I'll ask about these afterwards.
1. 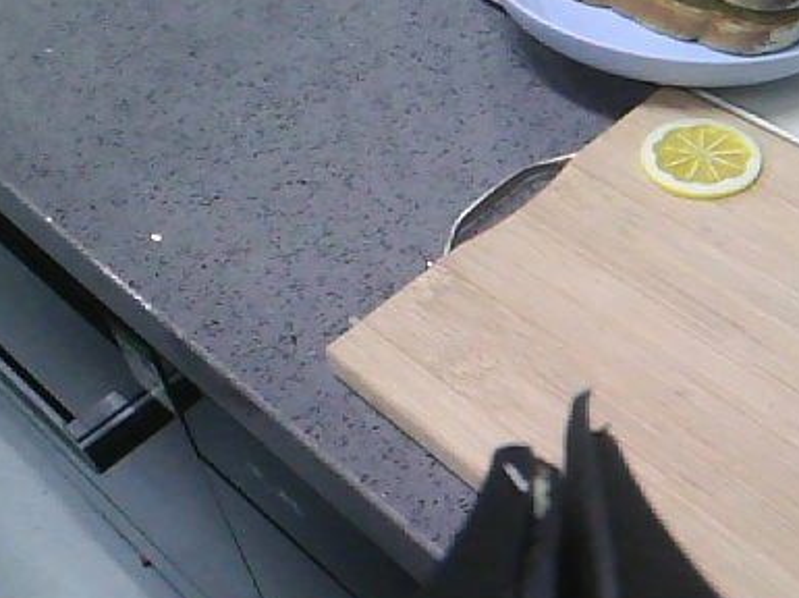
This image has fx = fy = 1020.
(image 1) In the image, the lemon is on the right.
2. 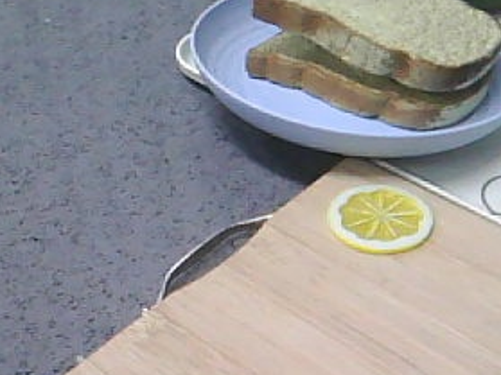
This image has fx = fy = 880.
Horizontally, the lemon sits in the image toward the right.
